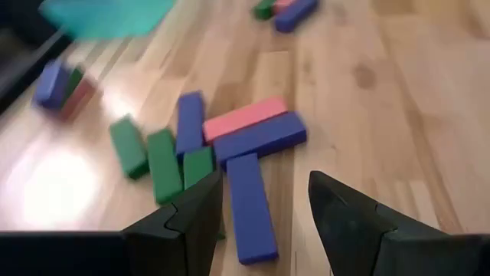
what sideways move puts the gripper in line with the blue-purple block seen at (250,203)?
Left by 0.8 centimetres.

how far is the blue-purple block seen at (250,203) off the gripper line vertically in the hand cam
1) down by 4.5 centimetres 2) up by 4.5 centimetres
1

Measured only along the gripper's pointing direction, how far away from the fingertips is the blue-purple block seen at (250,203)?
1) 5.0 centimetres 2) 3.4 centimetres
1

